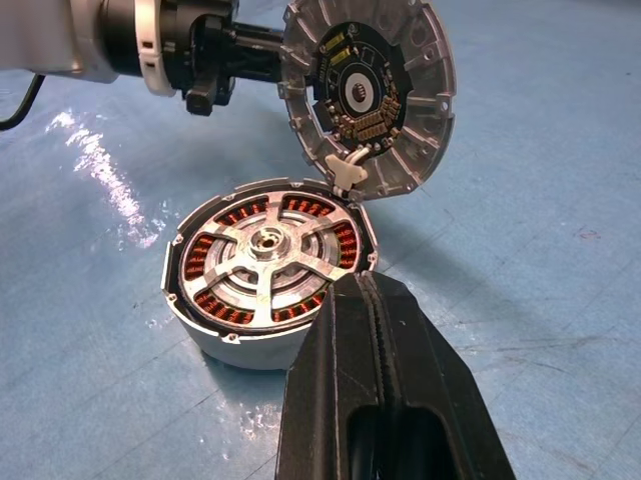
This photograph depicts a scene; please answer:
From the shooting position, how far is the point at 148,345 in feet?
0.615

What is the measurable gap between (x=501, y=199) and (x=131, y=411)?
0.218 metres

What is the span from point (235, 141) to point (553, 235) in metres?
0.224

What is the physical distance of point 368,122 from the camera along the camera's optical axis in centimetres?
17.1

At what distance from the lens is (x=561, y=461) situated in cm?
14.3

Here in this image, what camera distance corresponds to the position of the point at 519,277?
0.192m

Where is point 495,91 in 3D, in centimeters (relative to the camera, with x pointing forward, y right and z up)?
(31.5, 14.4, 12.1)

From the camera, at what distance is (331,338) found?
2.87 inches

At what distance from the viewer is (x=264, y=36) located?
21.5 centimetres

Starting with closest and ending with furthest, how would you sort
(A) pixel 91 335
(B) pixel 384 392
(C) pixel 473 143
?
(B) pixel 384 392, (A) pixel 91 335, (C) pixel 473 143

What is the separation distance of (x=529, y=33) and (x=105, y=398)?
459 millimetres

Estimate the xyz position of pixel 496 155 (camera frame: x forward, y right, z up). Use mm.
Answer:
(256, 118, 56)

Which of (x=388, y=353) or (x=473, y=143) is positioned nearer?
(x=388, y=353)

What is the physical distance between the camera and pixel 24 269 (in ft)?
0.763

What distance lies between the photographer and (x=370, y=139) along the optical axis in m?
0.175

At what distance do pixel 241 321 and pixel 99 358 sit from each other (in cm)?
8.0

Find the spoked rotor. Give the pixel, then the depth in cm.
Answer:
(264, 262), 17.5 cm

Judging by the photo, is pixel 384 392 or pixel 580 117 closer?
pixel 384 392
